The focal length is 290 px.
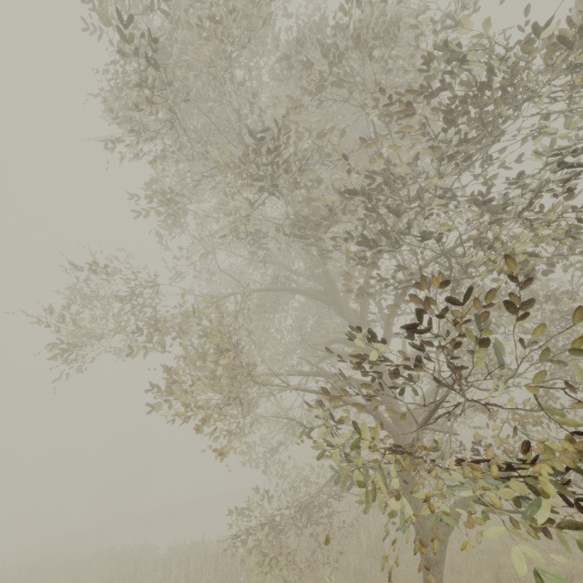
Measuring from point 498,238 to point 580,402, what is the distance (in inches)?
80.6

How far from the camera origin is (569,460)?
219cm

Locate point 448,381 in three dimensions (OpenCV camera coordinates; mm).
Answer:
(4220, 2410, 7828)

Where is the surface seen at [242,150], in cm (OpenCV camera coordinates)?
(-119, -343, 710)

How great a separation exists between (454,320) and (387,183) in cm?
230

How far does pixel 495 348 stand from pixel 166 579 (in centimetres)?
1624

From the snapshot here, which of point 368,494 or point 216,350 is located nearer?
point 368,494

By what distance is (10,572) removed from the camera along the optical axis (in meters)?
19.6

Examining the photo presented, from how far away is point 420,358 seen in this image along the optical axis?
3.11 meters

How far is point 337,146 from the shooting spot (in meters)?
6.23

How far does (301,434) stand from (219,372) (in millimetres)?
2173

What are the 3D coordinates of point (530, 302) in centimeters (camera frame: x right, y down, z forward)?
(218, 10, 265)

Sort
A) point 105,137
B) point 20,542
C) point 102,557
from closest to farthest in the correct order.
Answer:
point 105,137 → point 102,557 → point 20,542

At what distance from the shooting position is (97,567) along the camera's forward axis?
586 inches

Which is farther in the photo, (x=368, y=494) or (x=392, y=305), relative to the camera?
(x=392, y=305)

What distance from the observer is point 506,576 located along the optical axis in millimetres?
8312

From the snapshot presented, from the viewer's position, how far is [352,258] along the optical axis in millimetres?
4969

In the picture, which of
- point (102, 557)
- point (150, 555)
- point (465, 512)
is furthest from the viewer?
point (102, 557)

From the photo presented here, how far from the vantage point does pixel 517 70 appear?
3.56 metres

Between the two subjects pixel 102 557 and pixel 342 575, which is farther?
pixel 102 557
